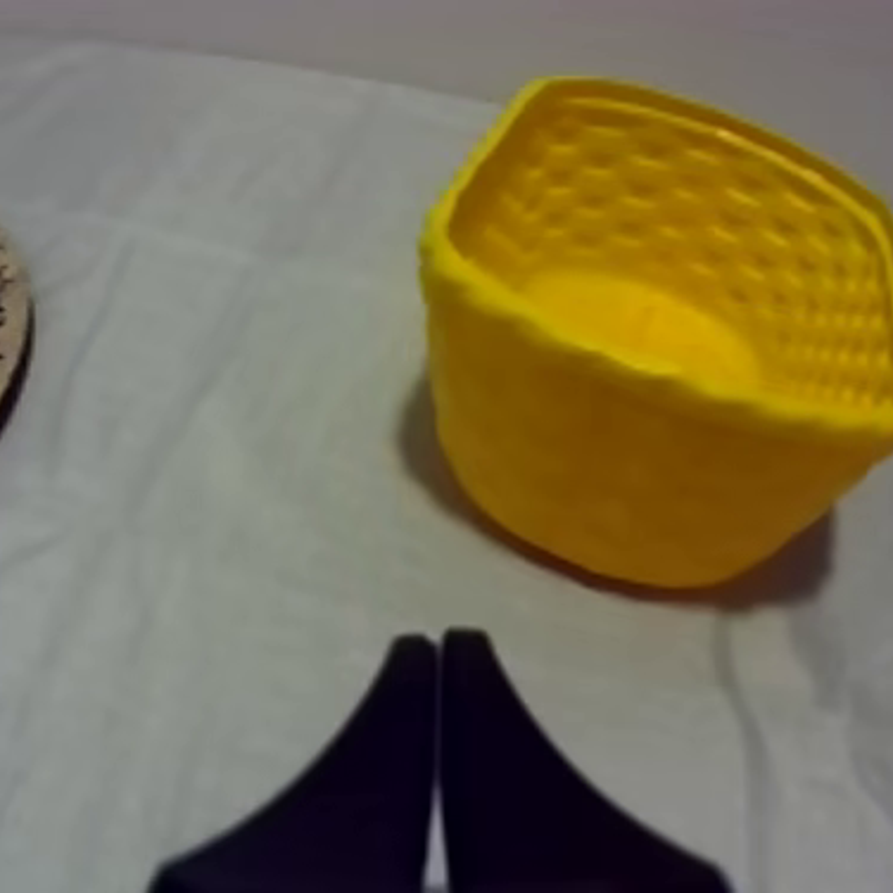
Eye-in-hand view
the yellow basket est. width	6.4 inches
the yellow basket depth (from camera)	10.1 inches
